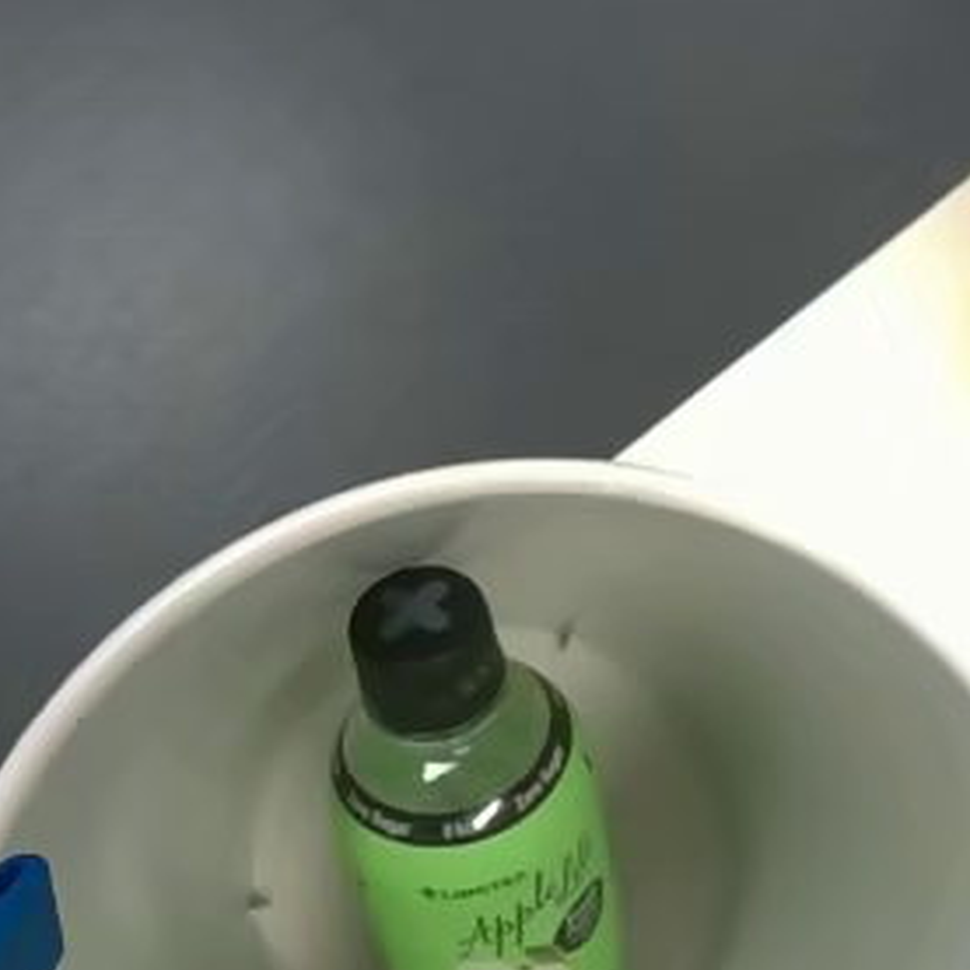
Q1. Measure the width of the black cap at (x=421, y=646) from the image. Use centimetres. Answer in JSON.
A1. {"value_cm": 2.9}

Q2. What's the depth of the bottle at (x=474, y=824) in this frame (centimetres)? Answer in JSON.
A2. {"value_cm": 29.8}

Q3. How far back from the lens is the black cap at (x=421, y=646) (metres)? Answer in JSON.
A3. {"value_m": 0.283}

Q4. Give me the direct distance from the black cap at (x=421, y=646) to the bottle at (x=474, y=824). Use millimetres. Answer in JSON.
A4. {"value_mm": 44}

